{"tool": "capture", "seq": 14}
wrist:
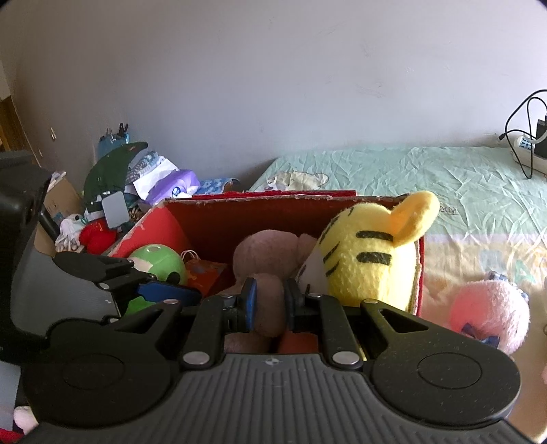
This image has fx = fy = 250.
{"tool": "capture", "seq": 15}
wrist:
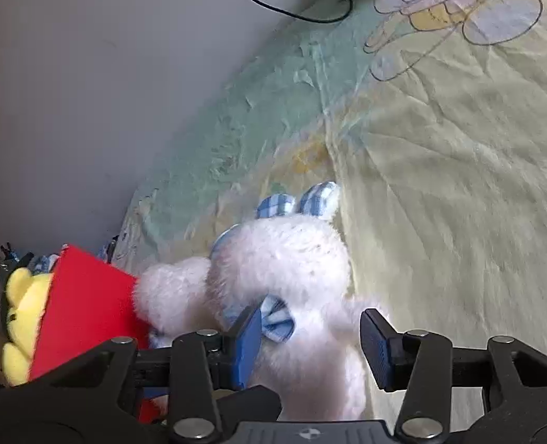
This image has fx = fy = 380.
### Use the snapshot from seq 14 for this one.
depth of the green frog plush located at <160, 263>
approximately 8.5 inches

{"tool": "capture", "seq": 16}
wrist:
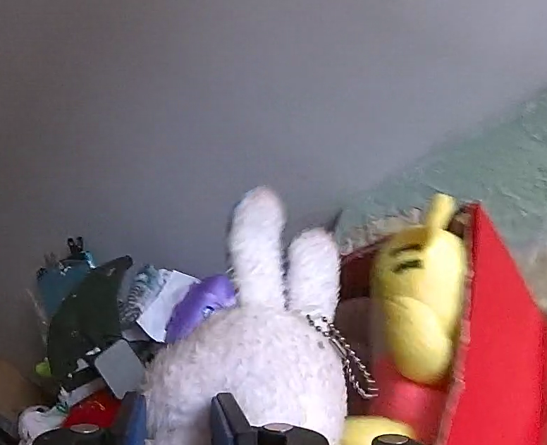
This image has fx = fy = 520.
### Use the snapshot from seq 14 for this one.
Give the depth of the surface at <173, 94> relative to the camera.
approximately 23.5 inches

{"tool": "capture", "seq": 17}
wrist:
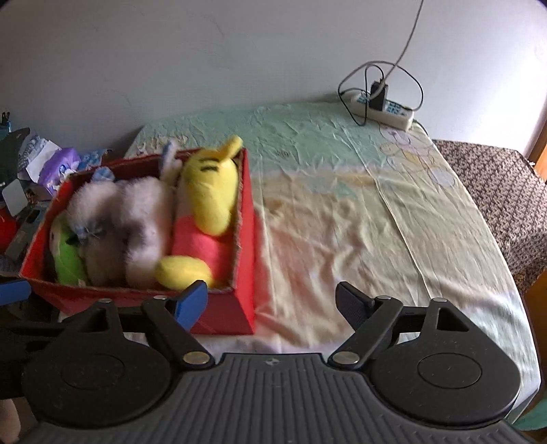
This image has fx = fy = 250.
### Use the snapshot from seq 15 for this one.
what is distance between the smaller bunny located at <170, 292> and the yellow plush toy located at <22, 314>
approximately 5.9 inches

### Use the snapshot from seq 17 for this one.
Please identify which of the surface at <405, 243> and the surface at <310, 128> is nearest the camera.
the surface at <405, 243>

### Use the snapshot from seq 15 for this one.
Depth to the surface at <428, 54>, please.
approximately 9.8 inches

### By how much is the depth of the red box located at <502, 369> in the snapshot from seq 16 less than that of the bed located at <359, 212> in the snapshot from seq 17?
5.6 inches

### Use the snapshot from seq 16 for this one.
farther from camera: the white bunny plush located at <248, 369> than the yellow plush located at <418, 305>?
no

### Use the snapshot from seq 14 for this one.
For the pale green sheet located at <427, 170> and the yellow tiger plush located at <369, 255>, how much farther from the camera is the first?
approximately 11.1 inches

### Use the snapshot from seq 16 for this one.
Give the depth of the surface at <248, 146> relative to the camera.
approximately 30.7 inches

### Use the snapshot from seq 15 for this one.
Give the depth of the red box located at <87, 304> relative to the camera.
approximately 12.2 inches

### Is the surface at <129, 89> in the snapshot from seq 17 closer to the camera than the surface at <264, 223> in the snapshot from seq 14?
no

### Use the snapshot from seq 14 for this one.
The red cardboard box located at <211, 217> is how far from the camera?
approximately 10.5 inches

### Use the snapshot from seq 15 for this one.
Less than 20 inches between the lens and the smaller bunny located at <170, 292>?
yes

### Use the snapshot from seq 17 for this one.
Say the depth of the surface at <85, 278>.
approximately 8.9 inches

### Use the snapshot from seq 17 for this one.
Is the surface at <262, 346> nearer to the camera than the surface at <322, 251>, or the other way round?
the surface at <262, 346>

